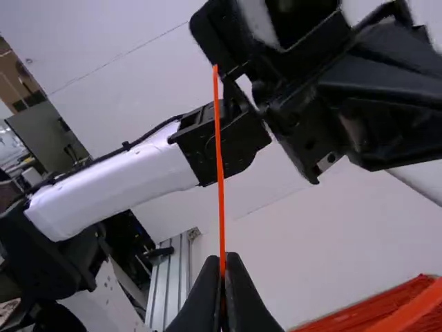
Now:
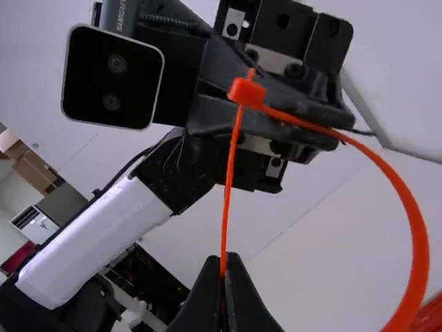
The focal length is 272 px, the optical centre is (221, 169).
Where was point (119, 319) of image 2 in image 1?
[107, 261]
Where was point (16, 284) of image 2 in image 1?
[25, 212]
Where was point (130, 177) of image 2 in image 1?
[170, 142]
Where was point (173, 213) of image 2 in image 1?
[198, 183]
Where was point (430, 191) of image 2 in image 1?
[396, 210]
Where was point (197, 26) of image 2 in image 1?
moved
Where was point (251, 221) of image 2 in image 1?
[229, 194]
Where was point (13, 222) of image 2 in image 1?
out of view
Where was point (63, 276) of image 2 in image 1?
[75, 216]
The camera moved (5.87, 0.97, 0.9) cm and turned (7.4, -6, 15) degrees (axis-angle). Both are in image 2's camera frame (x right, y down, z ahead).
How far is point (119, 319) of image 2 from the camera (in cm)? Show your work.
Match in image 1: (107, 261)
Lens distortion: small
With the camera's turn undone = (107, 261) rotated by (-7.4, 6, -15) degrees = (166, 322)
Shift in x = 166 − 119 = 47 px
Pixels from centre = 166 − 221 = -55 px
Depth = (focal length × move right − pixels from centre × move ahead) / shift = (272 × 5.87 − (-55) × 0.9) / 47 = (1596.64 − (-49.5)) / 47 = 1646.14 / 47 = 35.0 cm
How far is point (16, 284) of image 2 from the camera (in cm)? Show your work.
Match in image 1: (25, 212)
Lens distortion: small
With the camera's turn undone = (25, 212) rotated by (-7.4, 6, -15) degrees = (80, 290)
Shift in x = 80 − 16 = 64 px
Pixels from centre = 80 − 221 = -141 px
Depth = (focal length × move right − pixels from centre × move ahead) / shift = (272 × 5.87 − (-141) × 0.9) / 64 = (1596.64 − (-126.9)) / 64 = 1723.54 / 64 = 26.9 cm
